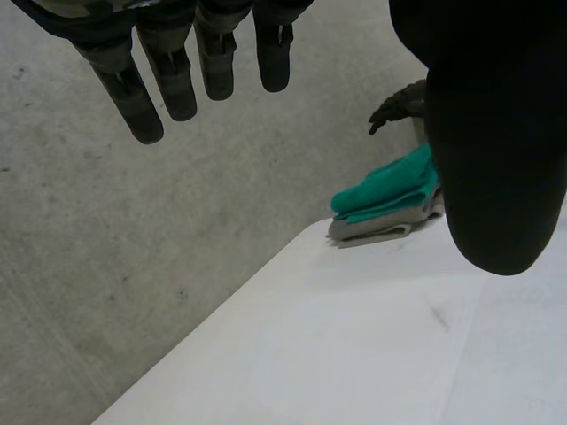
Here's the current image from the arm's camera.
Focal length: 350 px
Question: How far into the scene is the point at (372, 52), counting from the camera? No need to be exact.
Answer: about 1514 millimeters

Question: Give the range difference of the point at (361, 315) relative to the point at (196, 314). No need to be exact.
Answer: about -273 millimeters

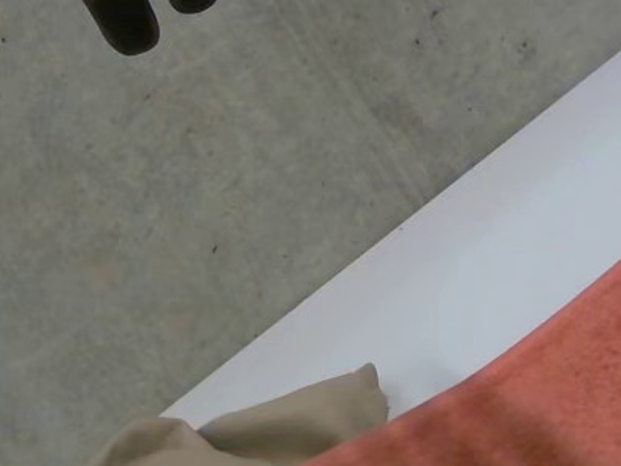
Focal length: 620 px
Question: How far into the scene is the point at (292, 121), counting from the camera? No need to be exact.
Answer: about 652 millimeters

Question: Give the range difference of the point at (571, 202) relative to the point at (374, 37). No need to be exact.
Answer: about -221 millimeters

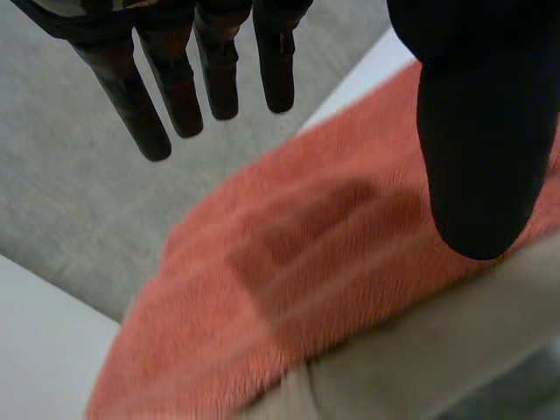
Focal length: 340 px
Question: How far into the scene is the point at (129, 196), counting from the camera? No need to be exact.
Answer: about 527 millimeters

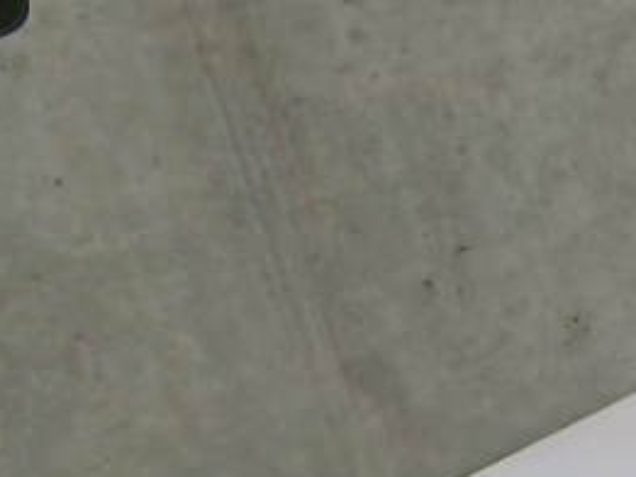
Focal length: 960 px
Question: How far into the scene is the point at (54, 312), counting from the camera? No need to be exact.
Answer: about 665 millimeters

